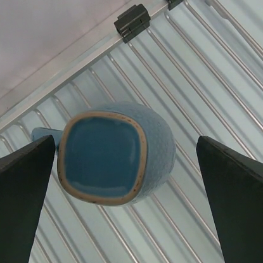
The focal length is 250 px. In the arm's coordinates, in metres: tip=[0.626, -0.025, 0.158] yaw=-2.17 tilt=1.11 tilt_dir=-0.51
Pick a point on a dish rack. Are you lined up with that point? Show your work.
Dish rack: at (225, 86)
Where the gripper would land, going straight down: (124, 141)
Gap right in the picture ≈ 0.089 m
Gap up in the picture ≈ 0.070 m
Picture right, in the arm's axes = (cos(yaw), sin(yaw)) = (cos(-2.17), sin(-2.17)) = (-0.564, -0.826)
Picture up, in the arm's axes = (-sin(yaw), cos(yaw)) = (0.826, -0.564)
Move = gap right * picture right + gap up * picture up = 0.089 * (-0.564, -0.826) + 0.070 * (0.826, -0.564) = (0.008, -0.113) m
New position = tip + move = (0.626, -0.025) + (0.008, -0.113) = (0.634, -0.138) m
Distance to move = sqrt(0.008^2 + (-0.113)^2) = 0.113 m
Lined up (within 0.02 m)? 0.113 >= 0.02, so no
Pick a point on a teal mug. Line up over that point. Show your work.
Teal mug: at (105, 155)
Where the gripper would land, going straight down: (124, 141)
Gap right in the picture ≈ -0.007 m
Gap up in the picture ≈ -0.009 m
Picture right, in the arm's axes = (cos(yaw), sin(yaw)) = (cos(-2.17), sin(-2.17)) = (-0.564, -0.826)
Picture up, in the arm's axes = (-sin(yaw), cos(yaw)) = (0.826, -0.564)
Move = gap right * picture right + gap up * picture up = -0.007 * (-0.564, -0.826) + (-0.009) * (0.826, -0.564) = (-0.003, 0.011) m
New position = tip + move = (0.626, -0.025) + (-0.003, 0.011) = (0.623, -0.014) m
Distance to move = sqrt((-0.003)^2 + 0.011^2) = 0.011 m
Lined up before the move (within 0.02 m)? 0.011 < 0.02, so yes
